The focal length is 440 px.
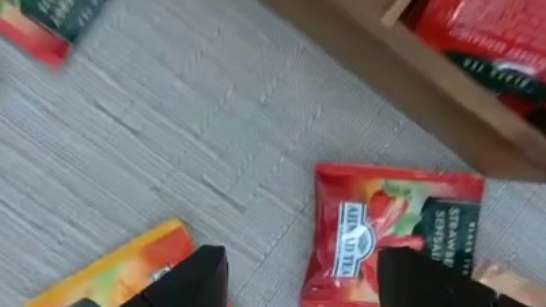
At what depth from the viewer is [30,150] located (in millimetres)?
187

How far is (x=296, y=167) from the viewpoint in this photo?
199 millimetres

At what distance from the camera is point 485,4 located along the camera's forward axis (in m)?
0.150

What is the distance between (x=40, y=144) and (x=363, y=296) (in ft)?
0.512

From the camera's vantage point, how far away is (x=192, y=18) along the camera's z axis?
0.194 metres

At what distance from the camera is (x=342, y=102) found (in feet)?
0.658

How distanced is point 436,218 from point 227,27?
125mm

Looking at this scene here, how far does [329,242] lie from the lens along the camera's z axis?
0.633 ft

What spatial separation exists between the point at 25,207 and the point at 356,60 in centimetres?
15.3

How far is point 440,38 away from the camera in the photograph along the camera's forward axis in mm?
157

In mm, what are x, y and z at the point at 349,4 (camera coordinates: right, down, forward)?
(25, -49, 151)

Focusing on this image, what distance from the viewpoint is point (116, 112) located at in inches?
7.52

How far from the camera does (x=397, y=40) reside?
0.498 ft

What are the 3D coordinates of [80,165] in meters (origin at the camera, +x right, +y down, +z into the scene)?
(-0.083, 0.005, 0.189)

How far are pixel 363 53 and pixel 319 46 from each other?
0.097 ft

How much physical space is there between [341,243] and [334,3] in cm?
9.9

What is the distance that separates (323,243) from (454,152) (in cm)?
7.2

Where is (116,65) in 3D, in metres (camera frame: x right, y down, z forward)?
(-0.067, -0.037, 0.191)
